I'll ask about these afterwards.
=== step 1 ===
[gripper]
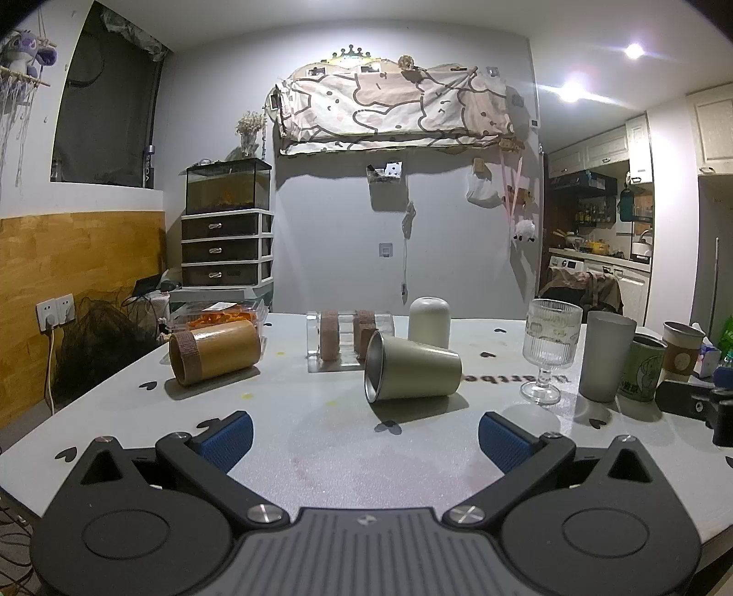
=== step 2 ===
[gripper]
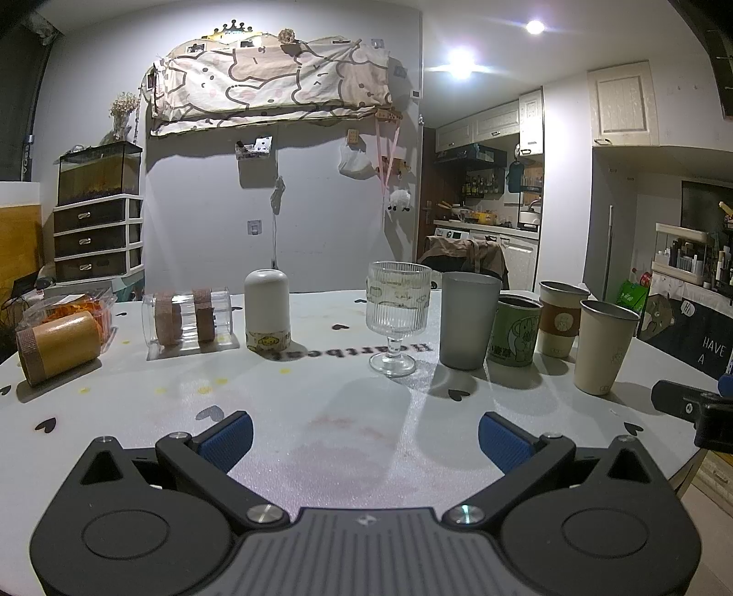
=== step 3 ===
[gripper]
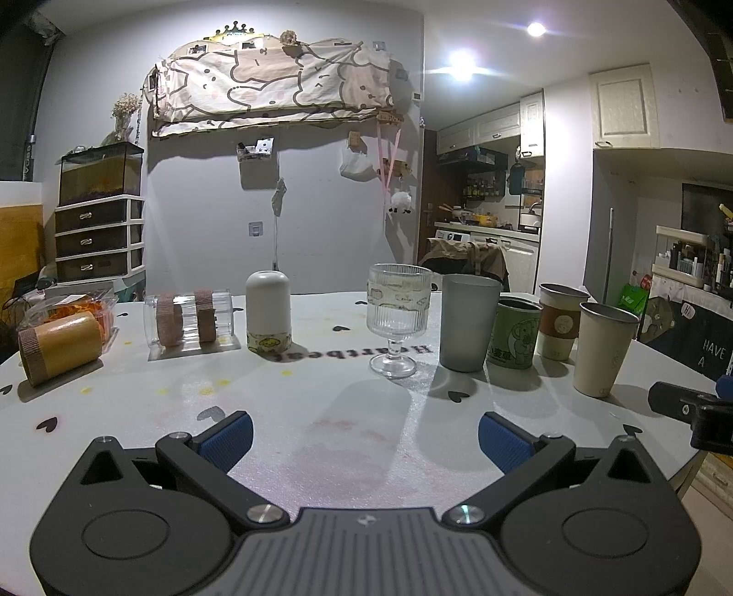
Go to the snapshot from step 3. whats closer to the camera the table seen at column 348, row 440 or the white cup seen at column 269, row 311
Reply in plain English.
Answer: Of the table seen at column 348, row 440 and the white cup seen at column 269, row 311, the shallower in depth is the table.
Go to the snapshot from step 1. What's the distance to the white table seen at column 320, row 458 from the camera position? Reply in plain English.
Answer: Along the camera's viewing axis, the white table seen at column 320, row 458 is 292 millimeters out.
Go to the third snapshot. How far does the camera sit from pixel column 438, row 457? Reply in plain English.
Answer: The z-distance from the camera to pixel column 438, row 457 is 258 millimeters.
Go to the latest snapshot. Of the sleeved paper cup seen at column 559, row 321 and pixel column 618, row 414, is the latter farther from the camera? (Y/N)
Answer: N
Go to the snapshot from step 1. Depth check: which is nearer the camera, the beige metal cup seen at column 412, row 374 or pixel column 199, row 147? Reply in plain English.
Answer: The nearer to the camera, of the beige metal cup seen at column 412, row 374 and pixel column 199, row 147, is the beige metal cup seen at column 412, row 374.
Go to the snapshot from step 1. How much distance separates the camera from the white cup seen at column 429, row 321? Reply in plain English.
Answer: From the lens, the white cup seen at column 429, row 321 is about 468 millimeters away.
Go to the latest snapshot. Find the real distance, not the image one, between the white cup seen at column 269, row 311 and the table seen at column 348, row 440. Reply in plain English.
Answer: Going straight from the white cup seen at column 269, row 311 to the table seen at column 348, row 440 covers 222 millimeters.
